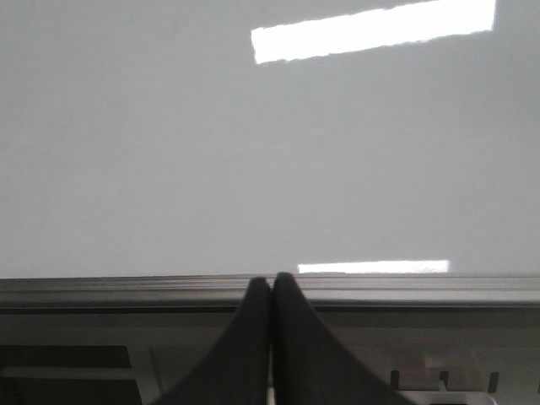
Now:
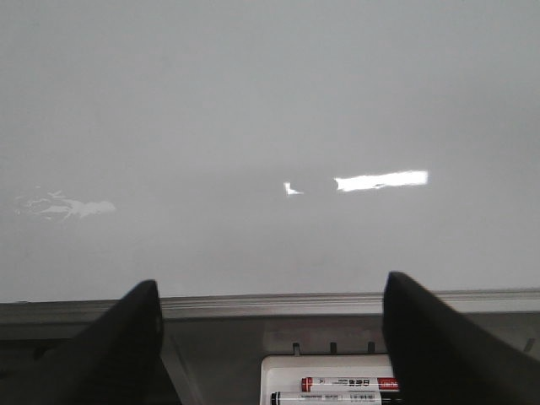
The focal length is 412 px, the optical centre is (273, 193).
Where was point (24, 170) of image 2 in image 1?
[12, 131]
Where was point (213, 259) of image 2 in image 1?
[207, 230]
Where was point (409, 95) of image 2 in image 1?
[433, 52]
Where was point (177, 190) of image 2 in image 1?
[173, 152]
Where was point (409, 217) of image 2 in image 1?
[438, 183]
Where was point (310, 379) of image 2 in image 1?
out of view
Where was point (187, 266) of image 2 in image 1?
[176, 237]
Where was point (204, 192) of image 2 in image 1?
[203, 154]
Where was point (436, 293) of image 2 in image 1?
[476, 276]
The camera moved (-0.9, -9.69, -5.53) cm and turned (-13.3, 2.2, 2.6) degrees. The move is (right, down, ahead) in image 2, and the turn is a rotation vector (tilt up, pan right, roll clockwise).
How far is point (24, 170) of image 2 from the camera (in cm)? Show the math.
Same point in image 1: (12, 131)
Lens distortion: small
Corrected for the turn = (12, 131) rotated by (13.3, -2.2, -2.6) degrees = (-33, 38)
Shift in y = 38 - 170 = -132 px
Pixels from centre = 38 - 193 = -155 px
Depth = (focal length × move down - pixels from centre × move ahead) / shift = (412 × (-9.69) - (-155) × (-5.53)) / (-132) = (-3992.28 - 857.15) / (-132) = -4849.43 / (-132) = 36.7 cm
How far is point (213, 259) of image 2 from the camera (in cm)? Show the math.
Same point in image 1: (207, 230)
Lens distortion: small
Corrected for the turn = (207, 230) rotated by (13.3, -2.2, -2.6) degrees = (190, 137)
Shift in y = 137 - 259 = -122 px
Pixels from centre = 137 - 193 = -56 px
Depth = (focal length × move down - pixels from centre × move ahead) / shift = (412 × (-9.69) - (-56) × (-5.53)) / (-122) = (-3992.28 - 309.68) / (-122) = -4301.96 / (-122) = 35.3 cm
